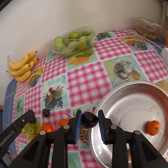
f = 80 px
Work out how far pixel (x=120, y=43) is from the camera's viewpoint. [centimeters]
The camera is 27.3 cm from pixel (x=120, y=43).
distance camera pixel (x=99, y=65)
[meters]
It's about 0.249 m away.
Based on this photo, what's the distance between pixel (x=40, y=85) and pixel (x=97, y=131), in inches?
It comes to 10.8 in.
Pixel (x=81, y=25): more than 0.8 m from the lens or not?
no
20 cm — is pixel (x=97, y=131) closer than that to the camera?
yes
